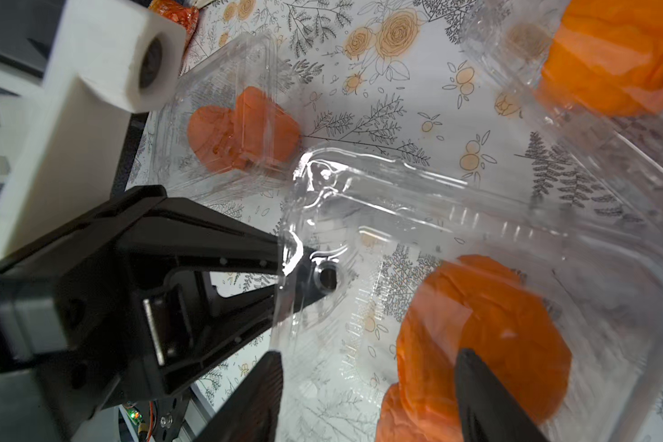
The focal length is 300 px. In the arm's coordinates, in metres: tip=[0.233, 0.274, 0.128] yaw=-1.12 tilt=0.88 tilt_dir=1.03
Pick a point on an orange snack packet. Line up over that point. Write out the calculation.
Orange snack packet: at (646, 2)
Where the gripper would land: (414, 345)
Error right in the image ≈ 0.095 m
Error up in the image ≈ 0.125 m
Image right, in the arm's axes = (cos(yaw), sin(yaw)) = (cos(-1.12), sin(-1.12)) = (0.436, -0.900)
Image up, in the arm's axes = (-sin(yaw), cos(yaw)) = (0.900, 0.436)
Move = error right × image right + error up × image up = 0.095 × (0.436, -0.900) + 0.125 × (0.900, 0.436) = (0.154, -0.031) m
New position = tip + move = (0.233, 0.274) + (0.154, -0.031) = (0.387, 0.243) m
Length of the move = √(0.154² + (-0.031)²) = 0.157 m
Lined up to begin with (within 0.02 m)? 0.157 ≥ 0.02, so no
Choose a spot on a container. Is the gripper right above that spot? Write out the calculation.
Container: at (227, 133)
Where the gripper would land: (414, 345)
Error right in the image ≈ -0.201 m
Error up in the image ≈ 0.146 m
Image right, in the arm's axes = (cos(yaw), sin(yaw)) = (cos(-1.12), sin(-1.12)) = (0.436, -0.900)
Image up, in the arm's axes = (-sin(yaw), cos(yaw)) = (0.900, 0.436)
Move = error right × image right + error up × image up = -0.201 × (0.436, -0.900) + 0.146 × (0.900, 0.436) = (0.044, 0.245) m
New position = tip + move = (0.233, 0.274) + (0.044, 0.245) = (0.277, 0.519) m
Length of the move = √(0.044² + 0.245²) = 0.249 m
Lined up (within 0.02 m)? 0.249 ≥ 0.02, so no
